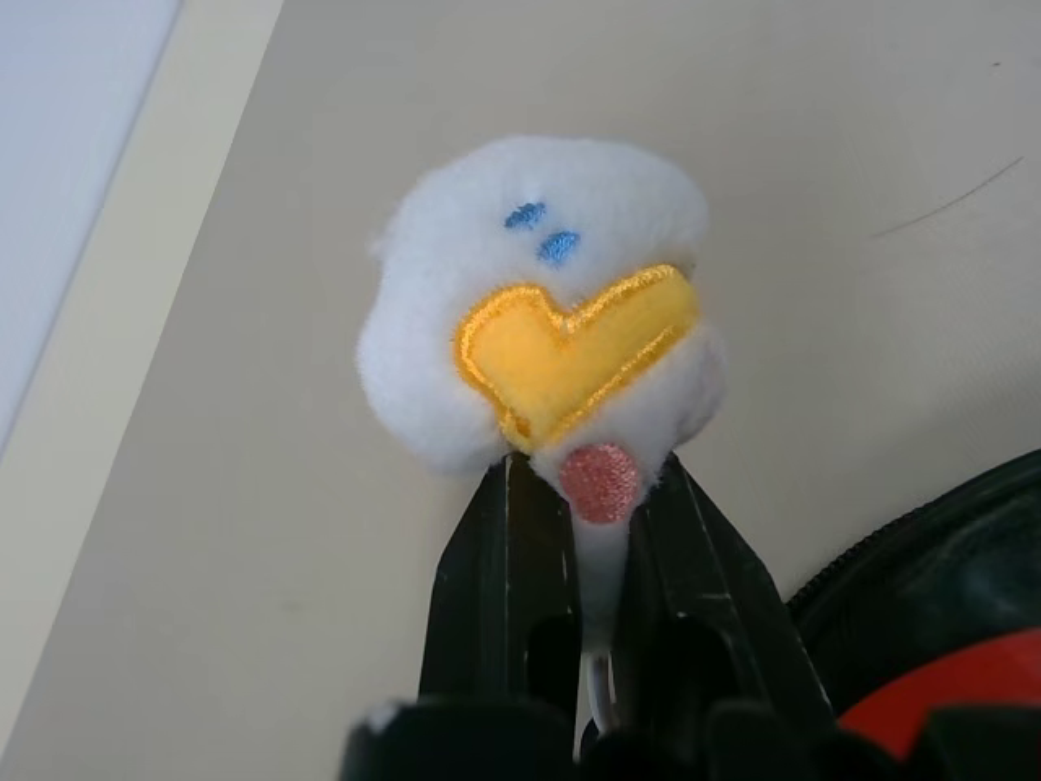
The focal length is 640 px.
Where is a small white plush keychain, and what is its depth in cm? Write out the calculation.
Location: (537, 326)
Endpoints: (380, 293), (692, 435)
Size in the image = √((692 − 380)² + (435 − 293)²) = 343 px
Physical size ≈ 4.2 cm
Depth = focal length × physical size ÷ size in the image = 640 × 4.2 ÷ 343 = 7.8 cm
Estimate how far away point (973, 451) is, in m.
0.110
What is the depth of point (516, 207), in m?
0.077
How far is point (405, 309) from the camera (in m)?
0.077
